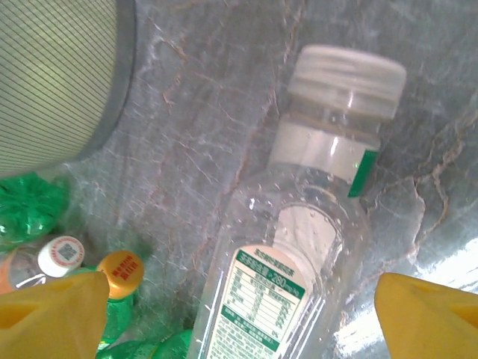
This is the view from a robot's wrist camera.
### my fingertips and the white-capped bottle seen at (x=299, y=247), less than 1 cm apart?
no

